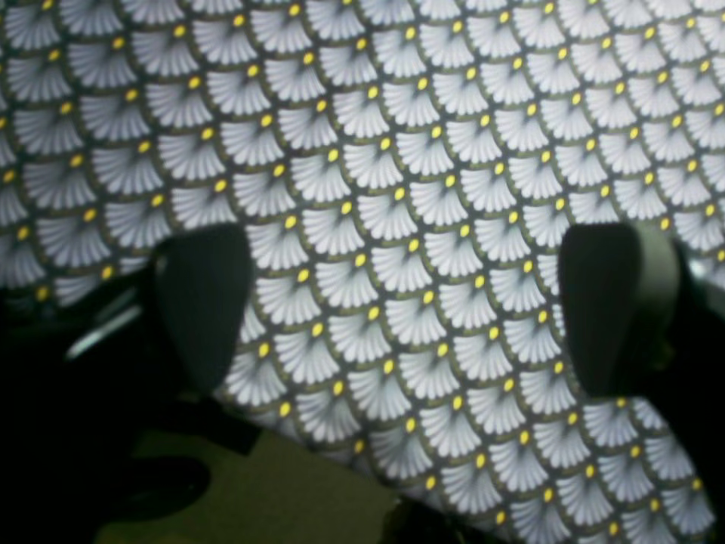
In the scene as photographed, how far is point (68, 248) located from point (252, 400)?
0.364 feet

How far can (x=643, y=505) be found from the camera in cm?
19.5

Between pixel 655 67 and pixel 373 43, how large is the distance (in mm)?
167

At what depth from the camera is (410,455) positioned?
0.197m

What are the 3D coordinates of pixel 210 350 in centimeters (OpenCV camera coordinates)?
(-3.0, 1.6, 8.6)

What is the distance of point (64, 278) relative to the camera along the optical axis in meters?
0.204

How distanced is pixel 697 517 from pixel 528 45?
0.893 feet

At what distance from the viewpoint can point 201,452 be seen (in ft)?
3.140

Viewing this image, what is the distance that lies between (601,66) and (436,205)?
0.428 ft

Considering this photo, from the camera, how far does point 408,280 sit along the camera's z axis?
0.686ft

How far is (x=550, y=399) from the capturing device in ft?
0.662

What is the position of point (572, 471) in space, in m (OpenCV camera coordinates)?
(0.107, 0.102, 0.198)

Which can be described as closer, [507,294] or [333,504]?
[507,294]

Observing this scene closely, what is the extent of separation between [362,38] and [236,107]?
0.249 ft

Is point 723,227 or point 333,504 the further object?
point 333,504

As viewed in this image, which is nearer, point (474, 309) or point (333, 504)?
point (474, 309)

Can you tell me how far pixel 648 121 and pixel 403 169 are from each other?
0.147 m

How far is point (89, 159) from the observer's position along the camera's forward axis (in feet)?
0.699

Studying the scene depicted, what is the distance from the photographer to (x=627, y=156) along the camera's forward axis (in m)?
0.218

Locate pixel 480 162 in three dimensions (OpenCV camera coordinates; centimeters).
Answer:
(6.4, -5.9, 21.7)

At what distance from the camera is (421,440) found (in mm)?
198
